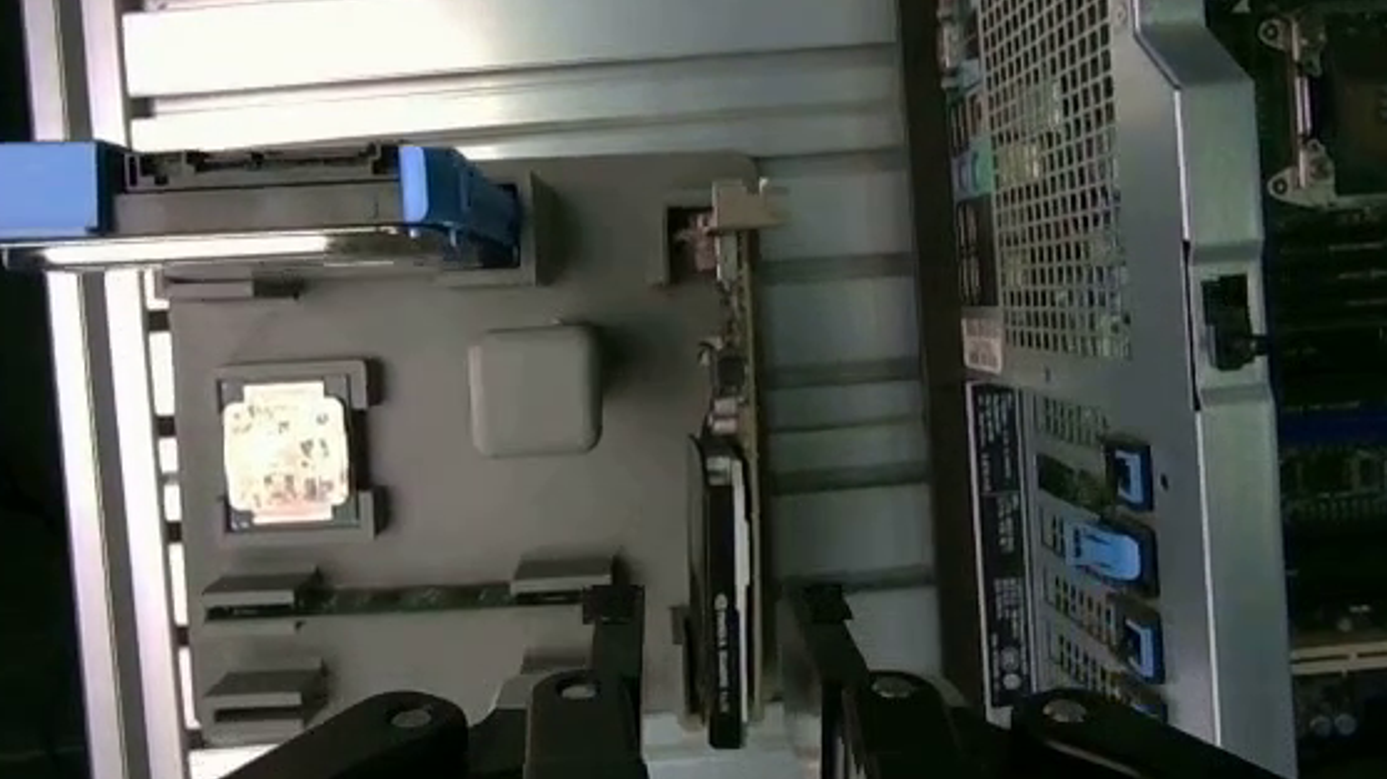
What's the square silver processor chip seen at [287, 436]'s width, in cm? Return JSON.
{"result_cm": 4.4}
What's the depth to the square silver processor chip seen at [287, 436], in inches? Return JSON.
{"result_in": 13.6}
